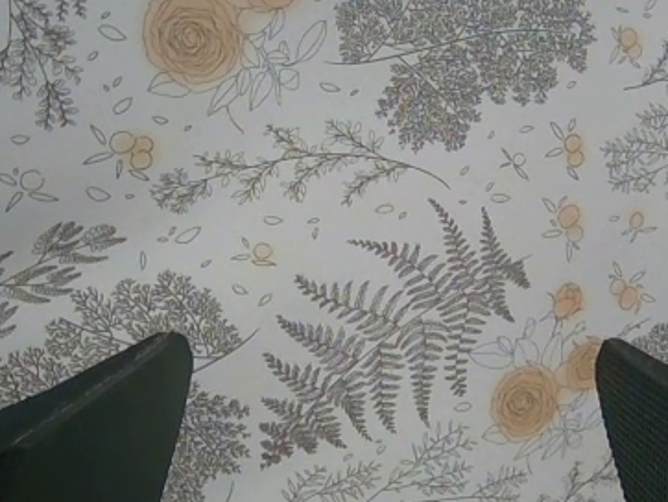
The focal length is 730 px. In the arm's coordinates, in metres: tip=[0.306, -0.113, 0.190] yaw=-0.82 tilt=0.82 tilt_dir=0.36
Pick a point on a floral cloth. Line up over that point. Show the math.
Floral cloth: at (401, 107)
Going straight down, the gripper lands at: (235, 251)
Error right in the image ≈ 0.076 m
Error up in the image ≈ 0.062 m
Image right, in the arm's axes = (cos(yaw), sin(yaw)) = (cos(-0.82), sin(-0.82)) = (0.682, -0.731)
Image up, in the arm's axes = (-sin(yaw), cos(yaw)) = (0.731, 0.682)
Move = error right × image right + error up × image up = 0.076 × (0.682, -0.731) + 0.062 × (0.731, 0.682) = (0.097, -0.013) m
Goal = tip + move = (0.306, -0.113) + (0.097, -0.013) = (0.403, -0.126) m
Distance to move = √(0.097² + (-0.013)²) = 0.098 m
Lined up to begin with (within 0.02 m)? 0.098 ≥ 0.02, so no
